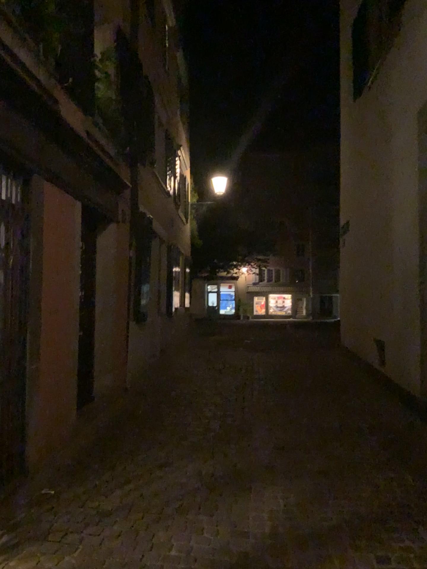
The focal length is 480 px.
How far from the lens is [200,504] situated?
296 cm

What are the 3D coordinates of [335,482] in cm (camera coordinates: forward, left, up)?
(326, -85, -140)

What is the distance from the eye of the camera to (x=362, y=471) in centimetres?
344

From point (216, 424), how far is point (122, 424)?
89 centimetres

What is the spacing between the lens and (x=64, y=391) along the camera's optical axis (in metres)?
3.88

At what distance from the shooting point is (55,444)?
12.1 feet

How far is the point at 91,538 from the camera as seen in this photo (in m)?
2.56

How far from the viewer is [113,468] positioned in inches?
136

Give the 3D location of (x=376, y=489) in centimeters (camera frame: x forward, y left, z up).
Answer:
(315, -108, -140)

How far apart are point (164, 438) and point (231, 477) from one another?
0.96m

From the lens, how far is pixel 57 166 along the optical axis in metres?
3.72

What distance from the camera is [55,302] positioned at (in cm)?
369

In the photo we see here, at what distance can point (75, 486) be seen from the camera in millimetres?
3139

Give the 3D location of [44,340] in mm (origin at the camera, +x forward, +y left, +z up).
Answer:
(3564, 1261, -464)

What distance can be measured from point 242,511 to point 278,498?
287mm
